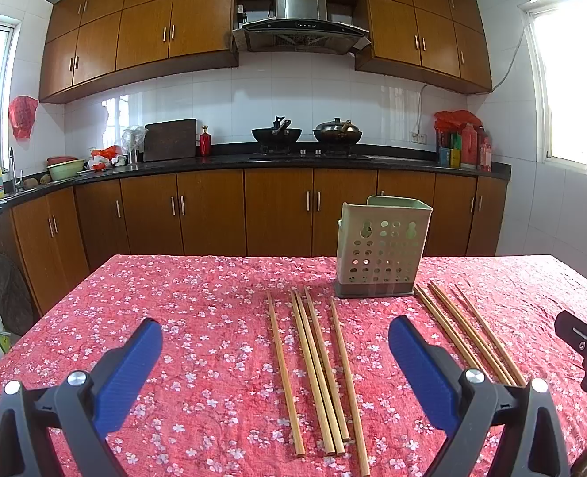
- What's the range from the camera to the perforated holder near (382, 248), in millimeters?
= 373
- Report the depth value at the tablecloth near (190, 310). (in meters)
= 0.352
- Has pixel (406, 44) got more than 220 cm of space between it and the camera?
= no
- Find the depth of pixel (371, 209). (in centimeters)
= 34.8
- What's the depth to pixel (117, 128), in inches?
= 68.1
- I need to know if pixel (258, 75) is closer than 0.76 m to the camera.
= no
